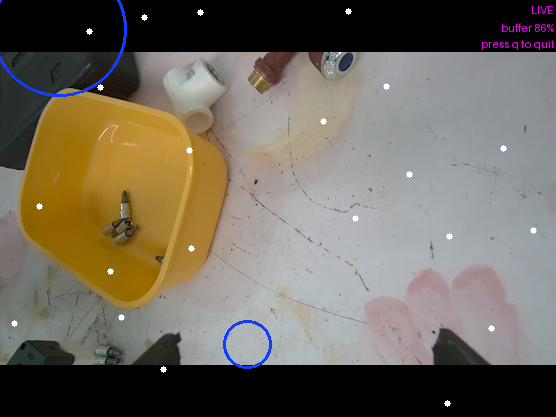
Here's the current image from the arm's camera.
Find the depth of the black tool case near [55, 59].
31 cm
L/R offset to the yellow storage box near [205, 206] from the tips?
9 cm left
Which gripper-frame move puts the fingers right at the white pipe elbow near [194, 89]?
11 cm left; 5 cm up; 22 cm forward
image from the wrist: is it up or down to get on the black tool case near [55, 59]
up
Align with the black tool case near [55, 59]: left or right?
left
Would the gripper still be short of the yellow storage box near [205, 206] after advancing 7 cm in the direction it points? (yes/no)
yes
